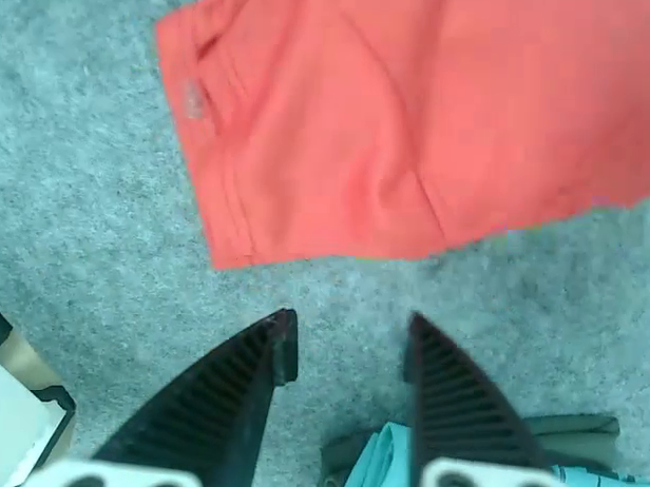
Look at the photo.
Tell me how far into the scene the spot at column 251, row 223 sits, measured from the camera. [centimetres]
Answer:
roughly 20.9 centimetres
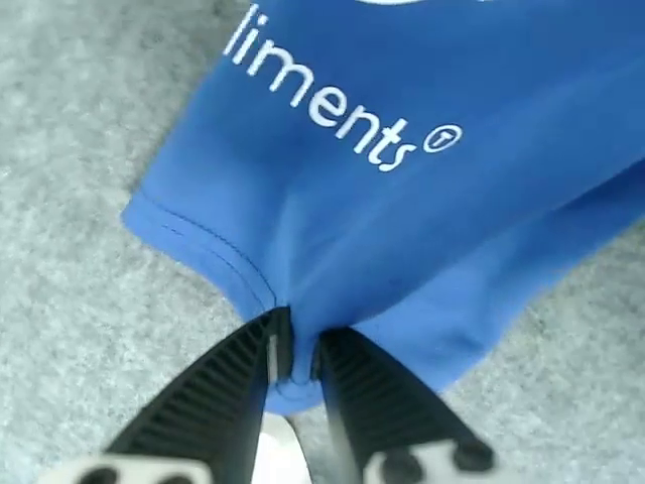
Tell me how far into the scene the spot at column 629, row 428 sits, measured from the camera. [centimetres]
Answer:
roughly 20.4 centimetres
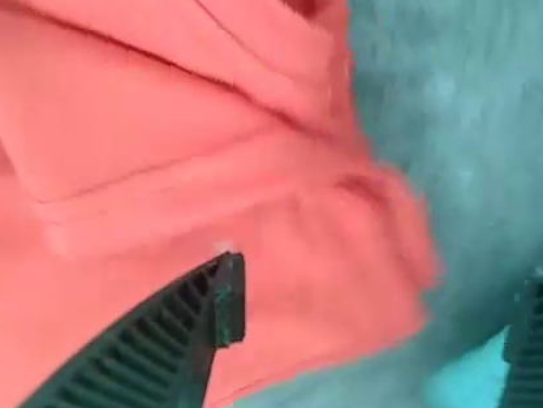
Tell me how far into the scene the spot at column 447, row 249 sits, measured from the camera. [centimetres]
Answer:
roughly 20.2 centimetres
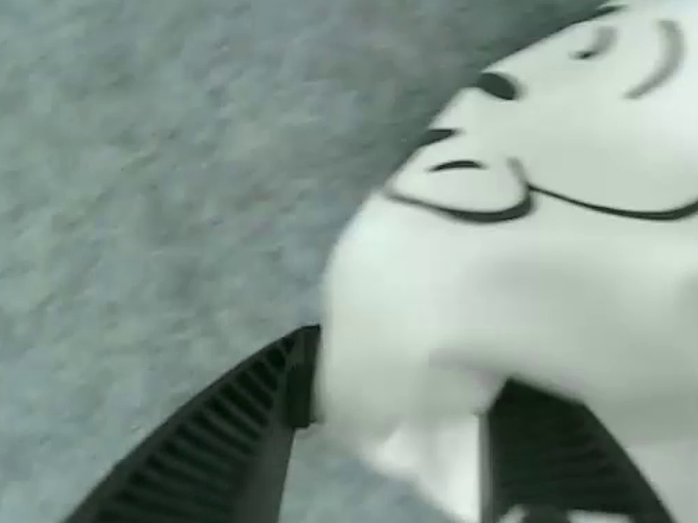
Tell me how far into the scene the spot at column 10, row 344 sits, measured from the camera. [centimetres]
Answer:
roughly 23.2 centimetres
